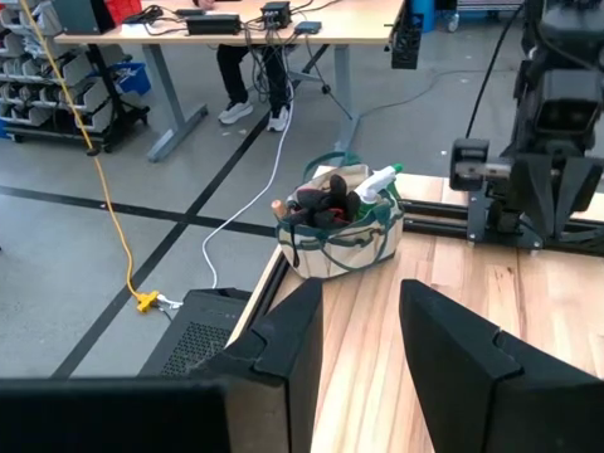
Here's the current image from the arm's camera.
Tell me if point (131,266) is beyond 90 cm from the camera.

yep

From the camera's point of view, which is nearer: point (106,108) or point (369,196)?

point (369,196)

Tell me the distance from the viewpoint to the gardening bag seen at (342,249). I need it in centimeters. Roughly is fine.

64 cm

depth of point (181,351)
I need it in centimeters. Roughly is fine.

82 cm

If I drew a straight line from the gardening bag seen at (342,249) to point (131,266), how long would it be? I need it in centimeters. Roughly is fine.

165 cm

